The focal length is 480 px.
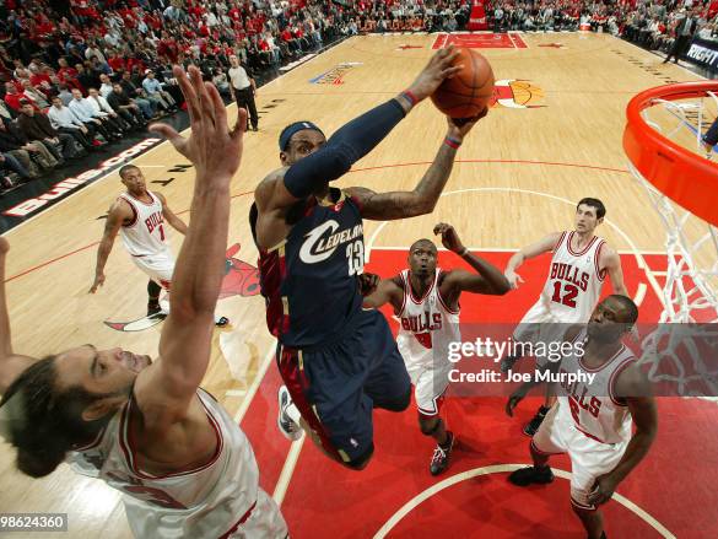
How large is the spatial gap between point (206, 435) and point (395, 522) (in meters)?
1.95

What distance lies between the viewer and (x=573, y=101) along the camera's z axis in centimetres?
1294

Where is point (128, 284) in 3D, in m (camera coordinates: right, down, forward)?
(-2.93, 0.19, 6.10)

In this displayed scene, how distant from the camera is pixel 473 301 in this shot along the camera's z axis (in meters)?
5.18

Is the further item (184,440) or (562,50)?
(562,50)

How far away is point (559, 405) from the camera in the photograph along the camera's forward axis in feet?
9.42

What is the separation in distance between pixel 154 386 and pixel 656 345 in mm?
4129

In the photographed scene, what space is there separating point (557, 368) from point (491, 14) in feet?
96.2

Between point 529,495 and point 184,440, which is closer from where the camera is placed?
point 184,440

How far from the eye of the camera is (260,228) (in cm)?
234

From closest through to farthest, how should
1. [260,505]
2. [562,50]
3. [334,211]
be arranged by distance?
[260,505] < [334,211] < [562,50]

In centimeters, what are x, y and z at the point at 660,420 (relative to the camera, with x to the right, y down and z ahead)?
(235, 118, 368)

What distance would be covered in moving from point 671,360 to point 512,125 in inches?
329

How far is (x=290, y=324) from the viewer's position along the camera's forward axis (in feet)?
8.67

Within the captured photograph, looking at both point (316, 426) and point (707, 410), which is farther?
point (707, 410)

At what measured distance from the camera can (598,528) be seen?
8.93 feet

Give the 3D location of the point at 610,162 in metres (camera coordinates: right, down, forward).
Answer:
(4.71, -2.00, 8.84)

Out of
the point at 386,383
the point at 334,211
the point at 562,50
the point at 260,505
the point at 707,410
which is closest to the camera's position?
the point at 260,505

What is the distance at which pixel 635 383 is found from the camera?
2.28m

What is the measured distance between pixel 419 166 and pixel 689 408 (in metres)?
6.38

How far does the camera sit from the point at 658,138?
2.48 meters

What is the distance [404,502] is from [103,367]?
7.88 ft

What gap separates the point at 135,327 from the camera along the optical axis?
5231mm
